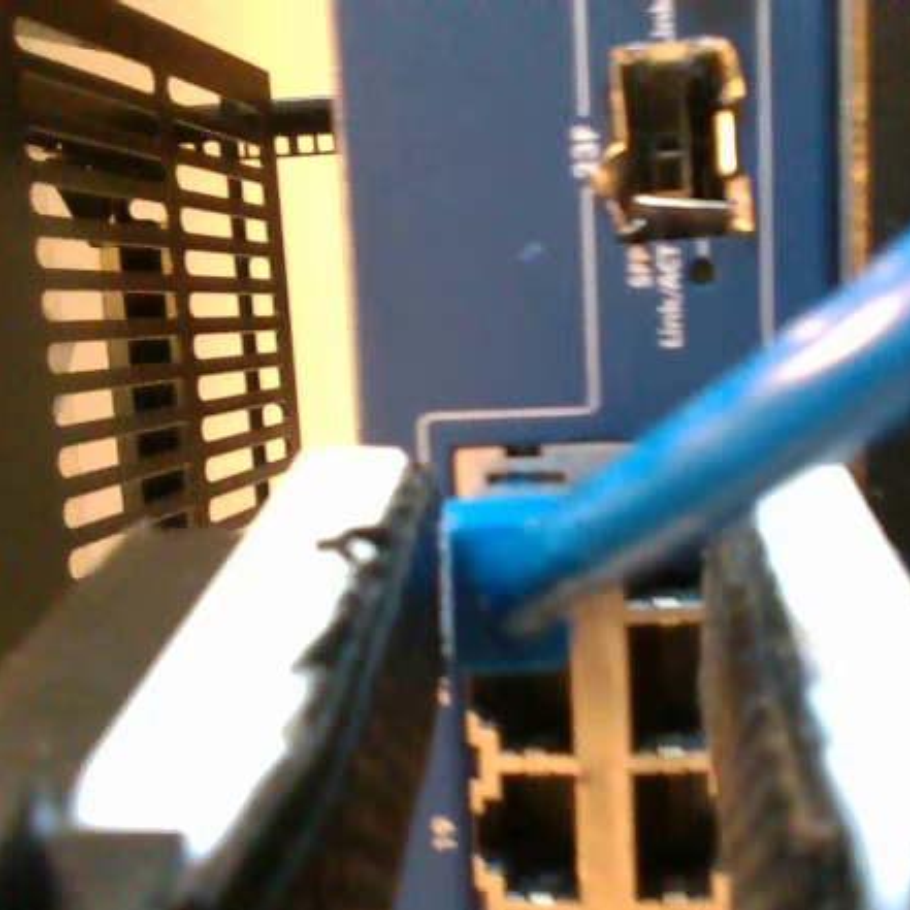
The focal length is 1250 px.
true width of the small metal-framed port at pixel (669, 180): 1.1 centimetres.
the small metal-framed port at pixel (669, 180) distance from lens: 11.0 centimetres.
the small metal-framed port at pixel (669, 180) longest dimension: 1.6 centimetres.
